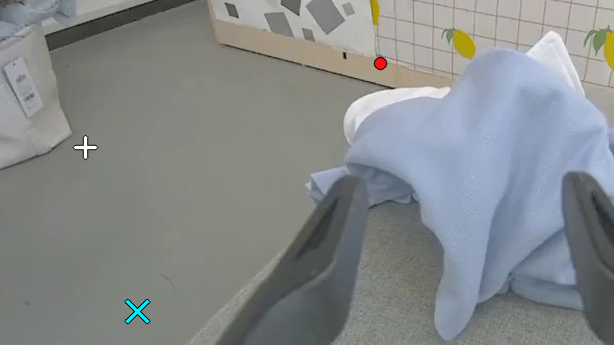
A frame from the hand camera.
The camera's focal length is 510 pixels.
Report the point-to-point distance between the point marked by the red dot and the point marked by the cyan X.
29.9 inches
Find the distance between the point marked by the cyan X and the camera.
34.7 inches
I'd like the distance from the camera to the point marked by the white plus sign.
51.2 inches
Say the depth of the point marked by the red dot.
50.1 inches
